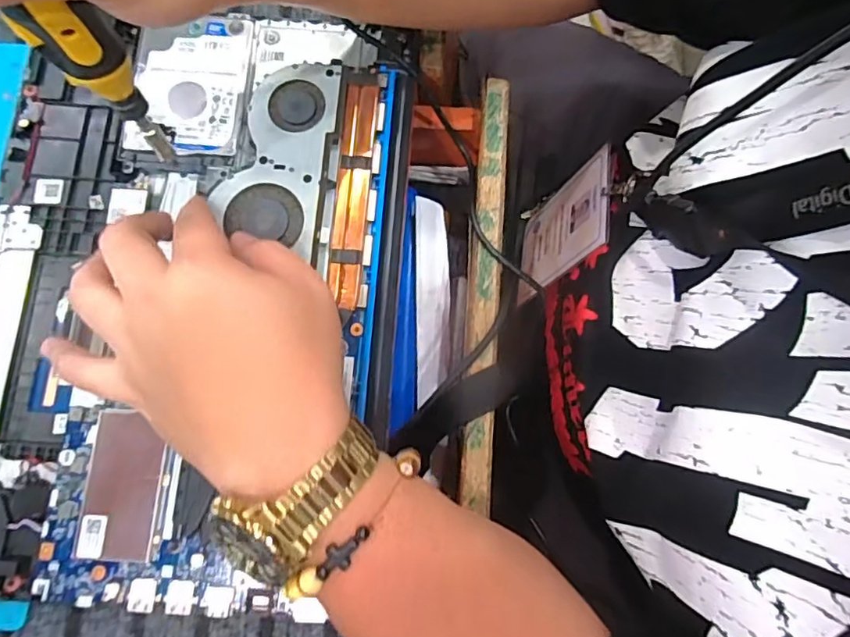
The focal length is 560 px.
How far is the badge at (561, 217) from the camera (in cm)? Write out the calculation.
Opposite edges: (608, 147), (533, 286)
Physical size ≈ 12.9 cm
Size in the image = √((608 − 533)² + (286 − 147)²) = 158 px
Distance = focal length × physical size / size in the image = 560 × 12.9 / 158 = 45.7 cm
